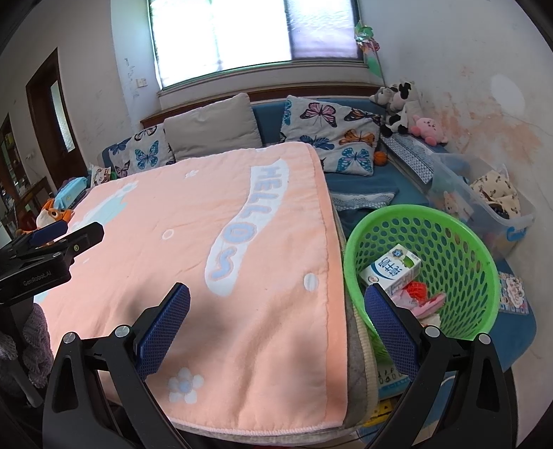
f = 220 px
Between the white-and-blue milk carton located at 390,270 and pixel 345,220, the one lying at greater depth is pixel 345,220.
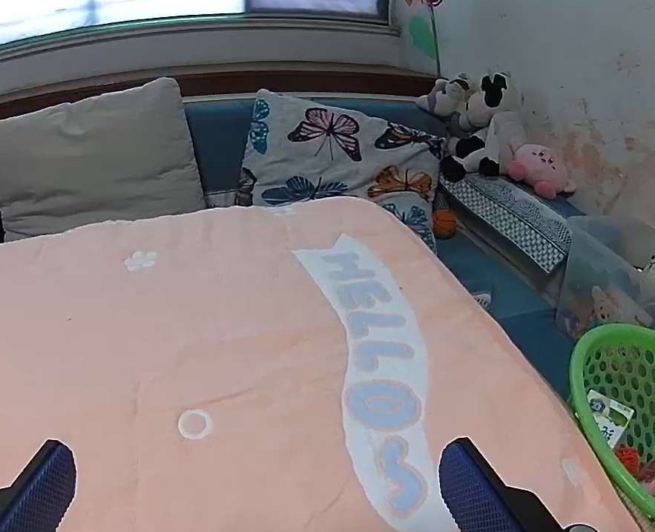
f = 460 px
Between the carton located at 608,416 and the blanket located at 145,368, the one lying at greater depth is the carton.
